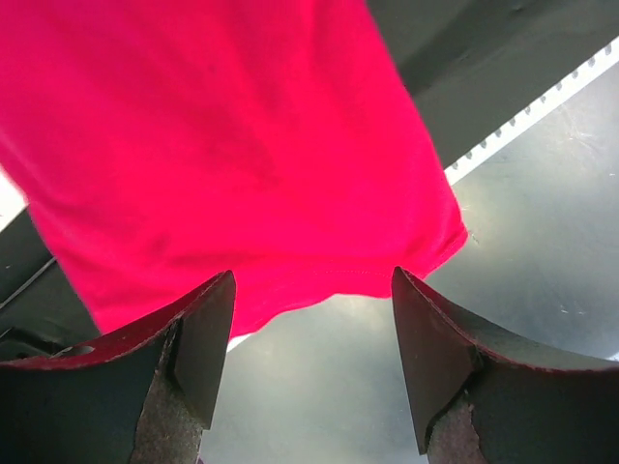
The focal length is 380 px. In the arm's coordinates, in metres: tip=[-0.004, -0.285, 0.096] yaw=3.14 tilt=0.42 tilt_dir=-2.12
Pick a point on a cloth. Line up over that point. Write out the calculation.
Cloth: at (188, 140)
Where the gripper would land: (282, 204)
Error right in the picture ≈ -0.045 m
Error up in the picture ≈ 0.036 m
Picture right, in the arm's axes = (cos(yaw), sin(yaw)) = (cos(3.14), sin(3.14)) = (-1.000, 0.002)
Picture up, in the arm's axes = (-sin(yaw), cos(yaw)) = (-0.002, -1.000)
Move = error right * picture right + error up * picture up = -0.045 * (-1.000, 0.002) + 0.036 * (-0.002, -1.000) = (0.045, -0.036) m
Target = tip + move = (-0.004, -0.285) + (0.045, -0.036) = (0.041, -0.321) m
Length of the move = sqrt(0.045^2 + (-0.036)^2) = 0.058 m
Lined up before the move (within 0.02 m)? 0.058 >= 0.02, so no
